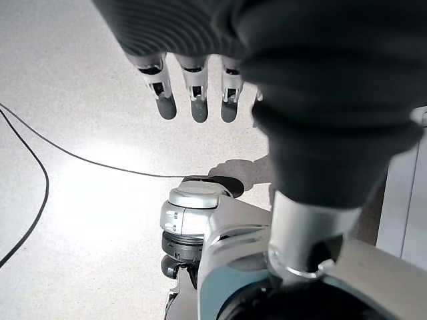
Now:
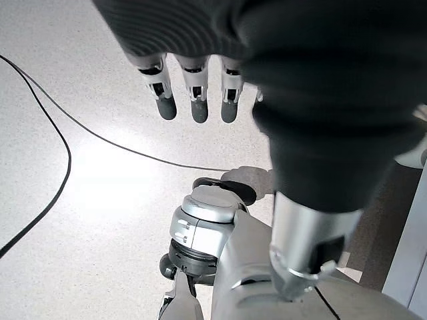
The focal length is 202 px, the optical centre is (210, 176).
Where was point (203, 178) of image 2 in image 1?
[190, 177]
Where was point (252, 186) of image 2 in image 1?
[239, 178]
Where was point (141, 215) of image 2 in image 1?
[134, 222]
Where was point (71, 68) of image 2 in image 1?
[43, 88]
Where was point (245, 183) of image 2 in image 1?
[233, 176]
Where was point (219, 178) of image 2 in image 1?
[207, 174]
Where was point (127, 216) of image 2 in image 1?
[120, 225]
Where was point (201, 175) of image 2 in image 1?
[188, 174]
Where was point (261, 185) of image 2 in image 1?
[247, 176]
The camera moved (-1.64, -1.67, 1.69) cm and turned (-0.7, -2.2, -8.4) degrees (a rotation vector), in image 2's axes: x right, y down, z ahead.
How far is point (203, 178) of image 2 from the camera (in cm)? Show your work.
Match in image 1: (190, 177)
Lens distortion: small
Without the rotation = (190, 177) rotated by (0.7, 2.2, 8.4) degrees = (198, 172)
Disparity in y = 172 - 178 = -6 px, too small to triangulate
Depth: about 60.8 cm
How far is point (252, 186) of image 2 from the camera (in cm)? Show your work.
Match in image 1: (239, 178)
Lens distortion: small
Without the rotation = (239, 178) rotated by (0.7, 2.2, 8.4) degrees = (247, 180)
Disparity in y = 180 - 186 = -6 px, too small to triangulate
Depth: about 61.7 cm
